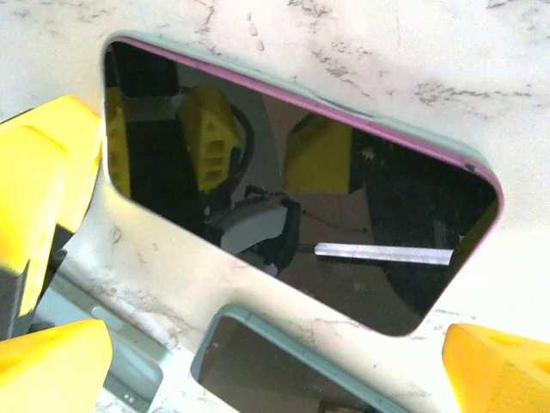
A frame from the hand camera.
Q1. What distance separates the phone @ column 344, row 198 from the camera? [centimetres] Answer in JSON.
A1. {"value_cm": 11.4}

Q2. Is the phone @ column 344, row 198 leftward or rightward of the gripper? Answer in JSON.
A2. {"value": "right"}

